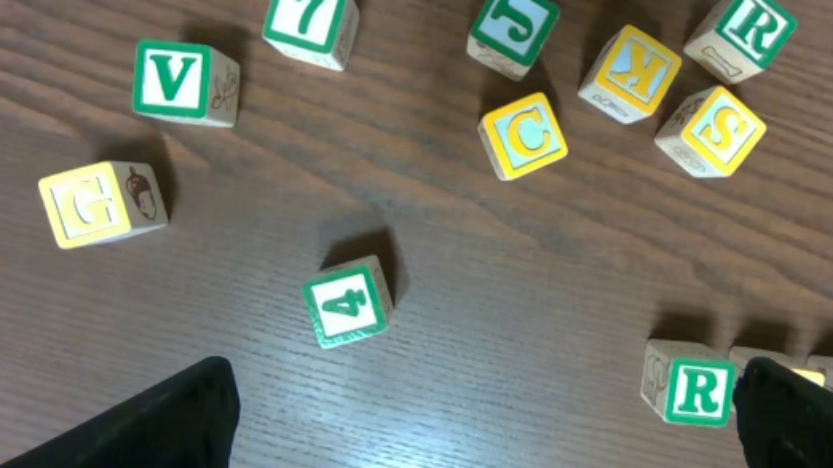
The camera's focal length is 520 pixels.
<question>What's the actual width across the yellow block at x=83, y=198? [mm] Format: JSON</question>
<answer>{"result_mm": 30}</answer>
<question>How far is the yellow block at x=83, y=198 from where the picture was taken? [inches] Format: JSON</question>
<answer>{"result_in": 8.2}</answer>
